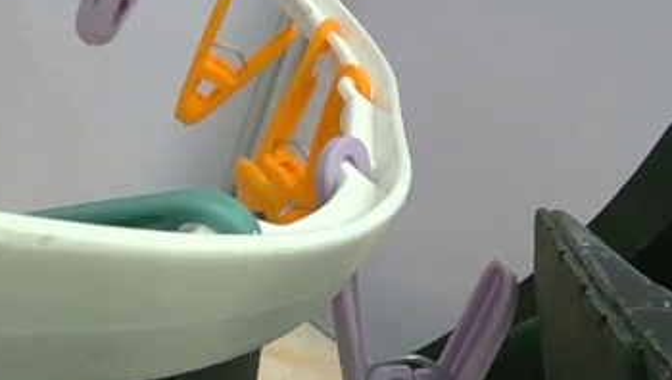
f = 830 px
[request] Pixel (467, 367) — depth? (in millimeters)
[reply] 163 mm
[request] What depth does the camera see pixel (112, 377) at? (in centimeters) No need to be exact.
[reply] 8 cm
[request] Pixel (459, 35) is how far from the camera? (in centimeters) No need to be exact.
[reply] 74 cm
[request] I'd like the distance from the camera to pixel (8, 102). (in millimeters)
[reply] 637 mm
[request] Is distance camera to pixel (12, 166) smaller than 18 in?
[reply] no
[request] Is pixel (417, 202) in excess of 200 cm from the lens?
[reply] no
